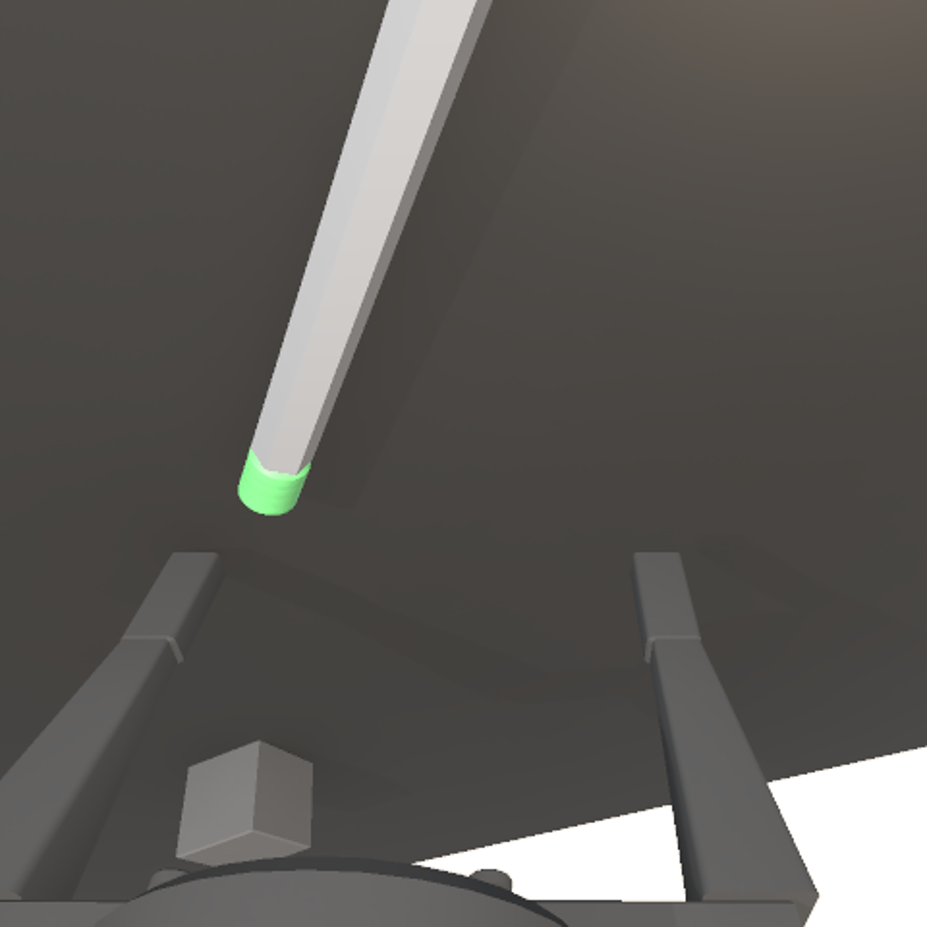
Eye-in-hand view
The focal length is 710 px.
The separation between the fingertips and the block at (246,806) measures five inches.
